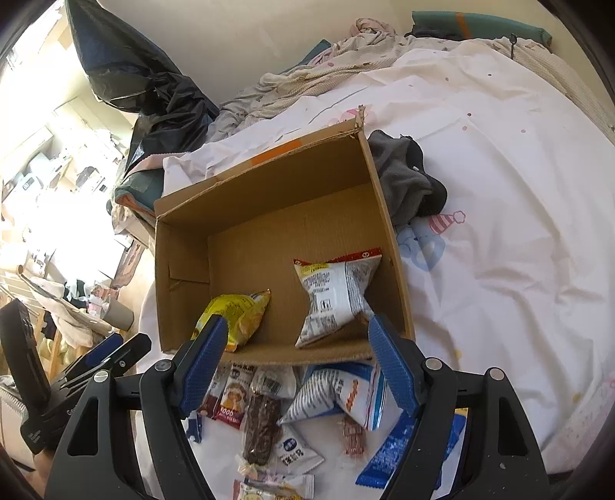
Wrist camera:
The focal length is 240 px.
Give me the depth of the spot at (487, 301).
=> About 18.1 cm
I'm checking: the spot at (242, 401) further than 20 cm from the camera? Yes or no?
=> Yes
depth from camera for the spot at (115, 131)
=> About 225.2 cm
